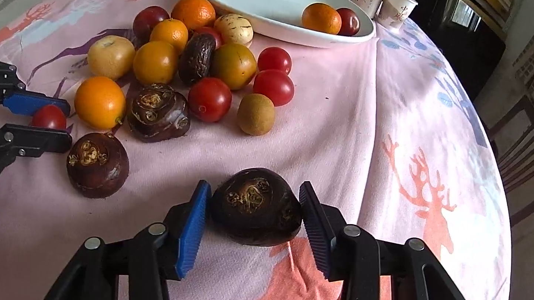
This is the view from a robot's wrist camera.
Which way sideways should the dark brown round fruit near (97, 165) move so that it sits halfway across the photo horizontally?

right

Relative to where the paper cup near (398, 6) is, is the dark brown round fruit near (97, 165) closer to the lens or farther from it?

closer

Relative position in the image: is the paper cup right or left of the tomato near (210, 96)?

right

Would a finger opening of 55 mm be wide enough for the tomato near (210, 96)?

yes

